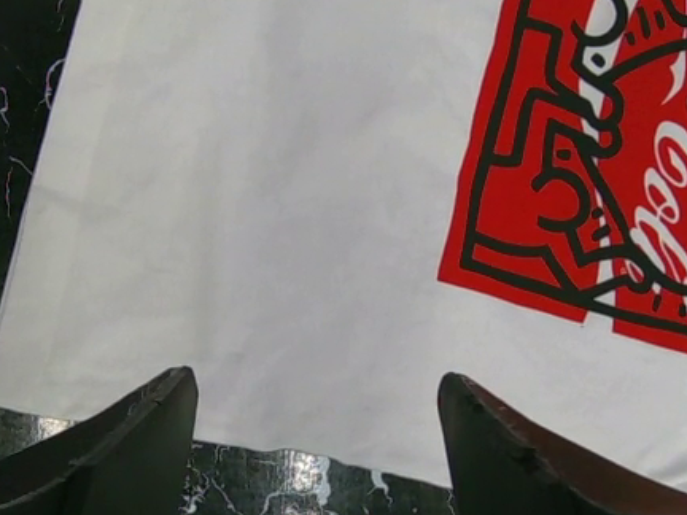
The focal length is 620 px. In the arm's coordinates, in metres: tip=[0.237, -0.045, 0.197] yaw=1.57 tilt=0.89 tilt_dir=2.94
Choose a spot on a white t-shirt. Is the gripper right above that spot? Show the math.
White t-shirt: at (253, 188)
Where the gripper would land: (236, 340)
Error right in the picture ≈ 0.008 m
Error up in the picture ≈ 0.081 m
Picture right, in the arm's axes = (cos(yaw), sin(yaw)) = (cos(1.57), sin(1.57)) = (0.001, 1.000)
Picture up, in the arm's axes = (-sin(yaw), cos(yaw)) = (-1.000, 0.001)
Move = error right · picture right + error up · picture up = 0.008 · (0.001, 1.000) + 0.081 · (-1.000, 0.001) = (-0.081, 0.008) m
Target = tip + move = (0.237, -0.045) + (-0.081, 0.008) = (0.156, -0.037) m
Length of the move = √((-0.081)² + 0.008²) = 0.081 m
Lined up (within 0.02 m)? 0.081 ≥ 0.02, so no
